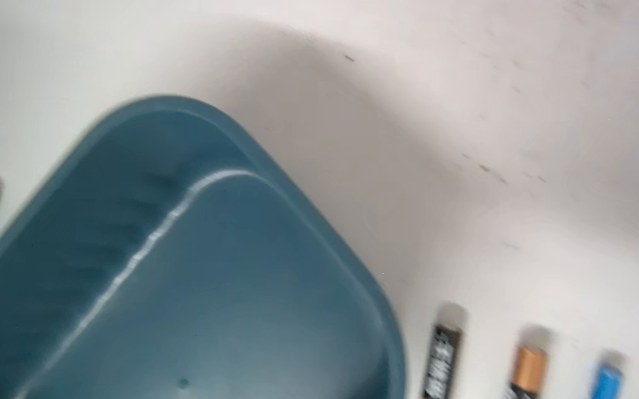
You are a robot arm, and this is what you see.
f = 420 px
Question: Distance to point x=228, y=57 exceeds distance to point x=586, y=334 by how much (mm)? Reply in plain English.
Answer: Just about 59 mm.

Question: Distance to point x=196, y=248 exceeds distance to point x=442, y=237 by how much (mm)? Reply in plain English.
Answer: Just about 31 mm.

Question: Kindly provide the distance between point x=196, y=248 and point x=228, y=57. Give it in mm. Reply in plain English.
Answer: I get 97 mm.

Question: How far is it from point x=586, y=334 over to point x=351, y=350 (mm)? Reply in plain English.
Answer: About 110 mm, straight-line.

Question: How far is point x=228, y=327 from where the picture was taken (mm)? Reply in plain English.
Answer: Close to 223 mm.

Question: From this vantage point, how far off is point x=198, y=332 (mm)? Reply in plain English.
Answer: 227 mm or so.

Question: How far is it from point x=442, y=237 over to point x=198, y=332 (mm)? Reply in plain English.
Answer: My estimate is 135 mm.

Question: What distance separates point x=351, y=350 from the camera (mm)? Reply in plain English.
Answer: Close to 206 mm.

